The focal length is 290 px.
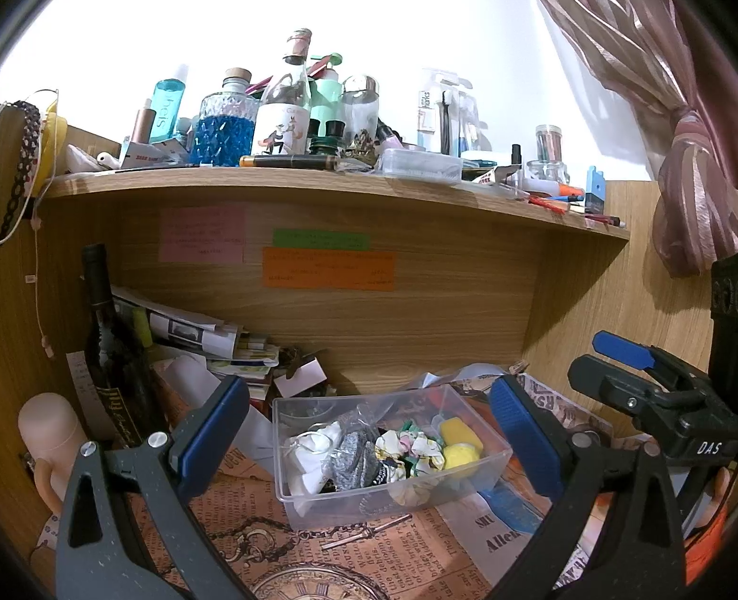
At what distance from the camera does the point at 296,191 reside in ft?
0.751

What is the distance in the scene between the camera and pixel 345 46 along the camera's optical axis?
36.4cm

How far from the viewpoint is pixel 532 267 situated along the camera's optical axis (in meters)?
0.530

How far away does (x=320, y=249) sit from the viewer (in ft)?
1.421

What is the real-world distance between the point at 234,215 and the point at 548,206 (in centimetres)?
41.4

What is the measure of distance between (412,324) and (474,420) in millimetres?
207

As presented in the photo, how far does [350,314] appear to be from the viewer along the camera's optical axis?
1.551ft

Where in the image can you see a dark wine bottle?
(111, 349)

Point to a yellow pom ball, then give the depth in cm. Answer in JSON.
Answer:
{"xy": [460, 455], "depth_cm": 27.5}

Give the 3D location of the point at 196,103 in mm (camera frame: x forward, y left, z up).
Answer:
(331, 281, 318)

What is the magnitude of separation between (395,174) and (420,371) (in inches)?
15.98

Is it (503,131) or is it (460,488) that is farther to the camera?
(503,131)

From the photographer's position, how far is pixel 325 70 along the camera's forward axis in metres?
0.302

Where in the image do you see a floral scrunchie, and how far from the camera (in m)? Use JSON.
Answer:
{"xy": [413, 451], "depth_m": 0.288}

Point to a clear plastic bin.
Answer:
[294,498]

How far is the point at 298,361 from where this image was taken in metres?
0.403

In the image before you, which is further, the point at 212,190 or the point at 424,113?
the point at 424,113

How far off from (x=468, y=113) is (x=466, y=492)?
0.550 metres

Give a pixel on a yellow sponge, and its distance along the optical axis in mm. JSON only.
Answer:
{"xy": [458, 432], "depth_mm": 337}

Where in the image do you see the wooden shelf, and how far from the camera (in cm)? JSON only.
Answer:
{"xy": [322, 182], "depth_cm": 20.8}

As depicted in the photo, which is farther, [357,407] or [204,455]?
[357,407]

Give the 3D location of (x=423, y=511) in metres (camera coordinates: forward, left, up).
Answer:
(0.265, -0.062, -0.242)

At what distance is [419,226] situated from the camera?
45.8cm
